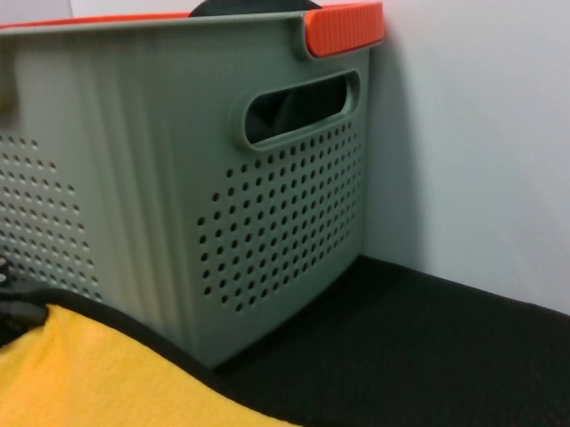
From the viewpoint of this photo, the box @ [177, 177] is 26.8 cm away.
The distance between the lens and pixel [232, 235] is 30.7 cm.
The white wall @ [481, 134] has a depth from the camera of 38.3 cm.
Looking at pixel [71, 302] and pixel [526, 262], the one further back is pixel [526, 262].
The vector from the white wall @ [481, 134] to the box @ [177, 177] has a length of 22.6 cm.
